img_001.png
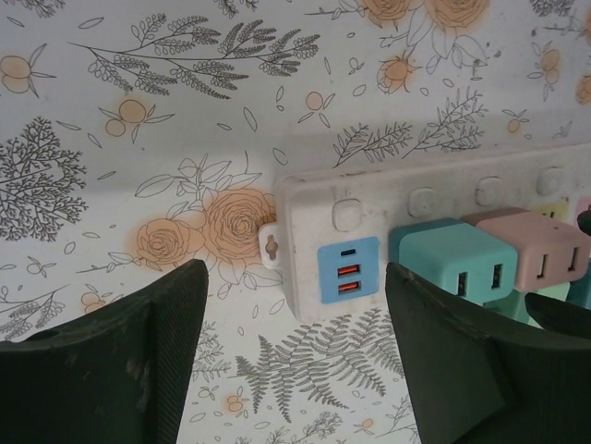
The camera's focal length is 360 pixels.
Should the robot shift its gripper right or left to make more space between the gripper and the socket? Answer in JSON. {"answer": "left"}
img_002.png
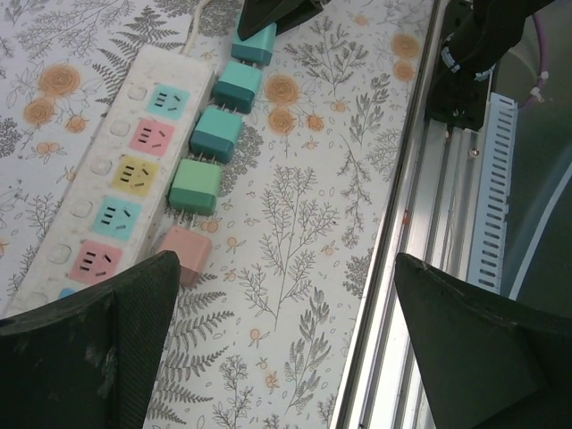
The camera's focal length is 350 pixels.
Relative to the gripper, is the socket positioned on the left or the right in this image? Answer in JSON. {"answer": "left"}
